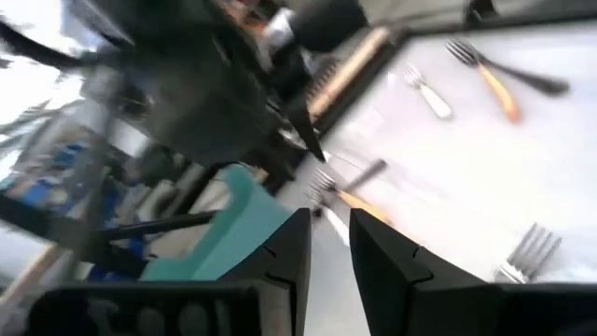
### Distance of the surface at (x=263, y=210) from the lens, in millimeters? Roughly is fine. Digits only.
449

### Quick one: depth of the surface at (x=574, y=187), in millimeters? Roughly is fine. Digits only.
275

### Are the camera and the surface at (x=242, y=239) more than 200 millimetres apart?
Yes

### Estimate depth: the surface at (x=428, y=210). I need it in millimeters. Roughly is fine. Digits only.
367

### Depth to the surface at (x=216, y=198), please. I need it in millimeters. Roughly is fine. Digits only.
762

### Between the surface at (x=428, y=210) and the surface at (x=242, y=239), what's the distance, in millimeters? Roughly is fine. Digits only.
258

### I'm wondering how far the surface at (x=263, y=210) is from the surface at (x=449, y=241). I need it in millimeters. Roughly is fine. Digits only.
250

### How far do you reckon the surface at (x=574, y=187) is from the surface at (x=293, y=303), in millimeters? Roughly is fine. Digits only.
324

